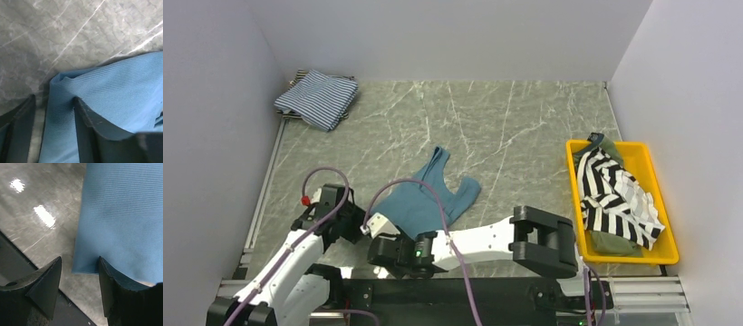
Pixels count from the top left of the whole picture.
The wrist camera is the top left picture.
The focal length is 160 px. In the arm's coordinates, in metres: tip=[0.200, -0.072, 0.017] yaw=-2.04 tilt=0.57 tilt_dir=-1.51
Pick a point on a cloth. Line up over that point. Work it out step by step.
Cloth: pixel (116, 87)
Where the gripper would land: (54, 99)
Error right in the image ~ 0.065 m
Error up in the image ~ -0.003 m
Image right, in the arm's axes = (cos(yaw), sin(yaw)) = (cos(-2.04), sin(-2.04)) = (-0.452, -0.892)
Image up, in the arm's axes = (-sin(yaw), cos(yaw)) = (0.892, -0.452)
Move = error right * image right + error up * image up = 0.065 * (-0.452, -0.892) + (-0.003) * (0.892, -0.452) = (-0.032, -0.057) m
Goal = tip + move = (0.200, -0.072) + (-0.032, -0.057) = (0.168, -0.129) m
Distance to move = sqrt((-0.032)**2 + (-0.057)**2) = 0.065 m
Already lined up (within 0.02 m)? 0.065 >= 0.02, so no
